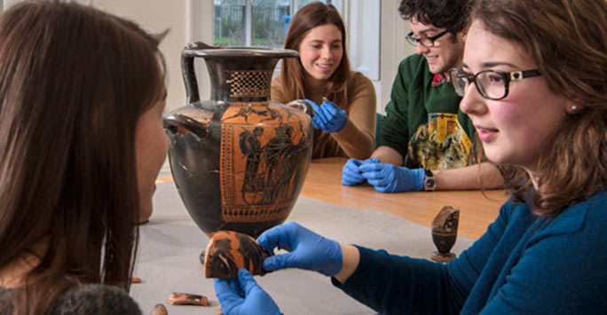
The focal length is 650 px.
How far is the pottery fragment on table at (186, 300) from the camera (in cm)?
119.2
